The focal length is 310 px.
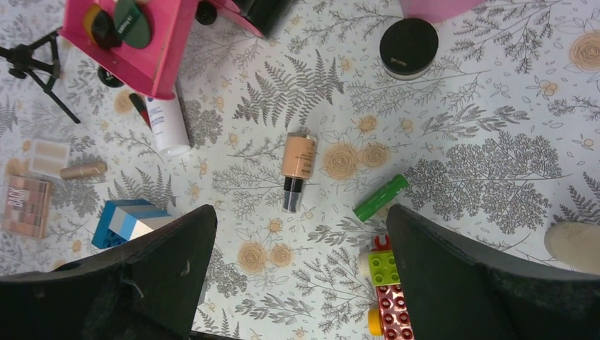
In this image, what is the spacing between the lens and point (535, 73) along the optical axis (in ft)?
1.05

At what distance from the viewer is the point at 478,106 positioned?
1.099ft

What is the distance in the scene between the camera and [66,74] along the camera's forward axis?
53.4 centimetres

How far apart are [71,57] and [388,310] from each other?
64.4cm

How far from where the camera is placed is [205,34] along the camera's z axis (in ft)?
1.48

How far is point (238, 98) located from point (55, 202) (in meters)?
0.38

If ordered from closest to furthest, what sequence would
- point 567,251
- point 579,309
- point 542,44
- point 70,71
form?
point 579,309
point 567,251
point 542,44
point 70,71

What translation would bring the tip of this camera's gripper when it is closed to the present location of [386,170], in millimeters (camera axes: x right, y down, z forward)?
(99, -22, 212)

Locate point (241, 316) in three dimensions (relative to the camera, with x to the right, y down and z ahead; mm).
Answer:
(-82, 191, 405)

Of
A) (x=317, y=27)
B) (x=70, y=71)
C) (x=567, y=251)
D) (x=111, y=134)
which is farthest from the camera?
(x=70, y=71)

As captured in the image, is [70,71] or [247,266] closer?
[247,266]

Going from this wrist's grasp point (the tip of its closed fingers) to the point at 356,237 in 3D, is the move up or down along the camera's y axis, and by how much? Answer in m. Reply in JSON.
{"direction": "down", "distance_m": 0.058}

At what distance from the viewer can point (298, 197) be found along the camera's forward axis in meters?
0.37

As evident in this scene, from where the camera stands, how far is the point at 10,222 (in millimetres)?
547

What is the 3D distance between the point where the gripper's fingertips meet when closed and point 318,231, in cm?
23.9

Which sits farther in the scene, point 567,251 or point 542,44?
point 542,44

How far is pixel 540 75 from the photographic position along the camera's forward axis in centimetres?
31.9

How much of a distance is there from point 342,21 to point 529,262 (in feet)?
1.24

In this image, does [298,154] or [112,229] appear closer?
[298,154]

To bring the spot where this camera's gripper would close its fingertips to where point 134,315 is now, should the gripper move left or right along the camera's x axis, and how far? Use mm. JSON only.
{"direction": "left", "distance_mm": 43}

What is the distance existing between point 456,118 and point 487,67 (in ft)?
0.21

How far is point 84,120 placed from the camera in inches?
20.26

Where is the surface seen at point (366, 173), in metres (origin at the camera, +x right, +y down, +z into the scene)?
(0.077, 0.000, 0.368)

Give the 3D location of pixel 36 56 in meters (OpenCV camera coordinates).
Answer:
(-0.493, -0.217, 0.560)

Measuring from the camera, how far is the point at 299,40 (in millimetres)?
405

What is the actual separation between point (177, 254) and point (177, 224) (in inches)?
0.48

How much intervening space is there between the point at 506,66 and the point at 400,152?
14.4cm
